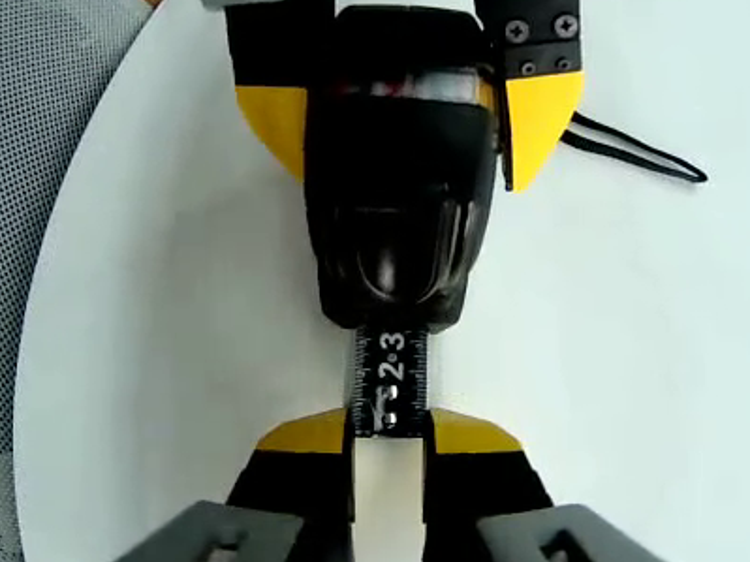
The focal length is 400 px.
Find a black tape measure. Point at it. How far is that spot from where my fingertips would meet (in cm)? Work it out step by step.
Where the fingertips would meet: at (402, 408), depth ~ 12.5 cm
Black tape measure: at (388, 401), depth ~ 11.6 cm
Ahead = object depth - fingertip depth = 11.6 - 12.5 = -0.9 cm
Right of the fingertips ~ -0.5 cm
Down from the fingertips ~ -0.7 cm
Distance = sqrt(ahead**2 + right**2 + down**2) = sqrt((-0.9)**2 + (-0.5)**2 + (-0.7)**2) = 1.2 cm
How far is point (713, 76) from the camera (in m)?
0.198
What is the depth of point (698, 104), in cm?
18.4
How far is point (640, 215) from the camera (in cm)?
15.2
